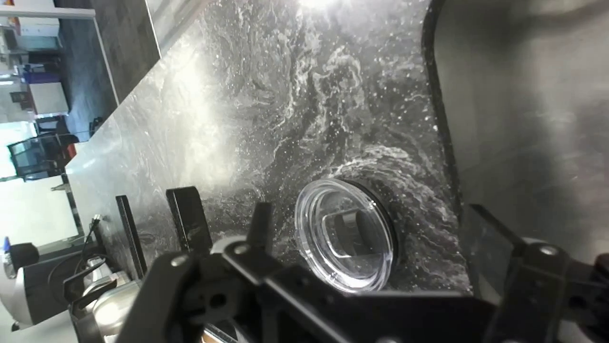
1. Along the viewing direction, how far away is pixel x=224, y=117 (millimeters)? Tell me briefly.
367 millimeters or so.
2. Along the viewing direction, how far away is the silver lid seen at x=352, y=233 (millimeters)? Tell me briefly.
261 millimeters or so.
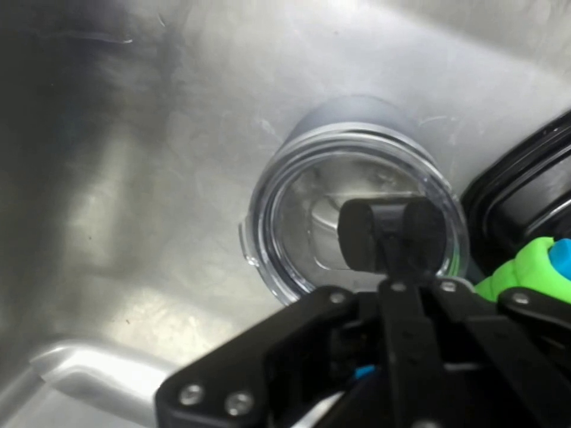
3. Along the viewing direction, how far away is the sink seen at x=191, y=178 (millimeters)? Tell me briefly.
307 millimeters or so.
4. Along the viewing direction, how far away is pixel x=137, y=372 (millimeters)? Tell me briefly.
346 millimeters or so.
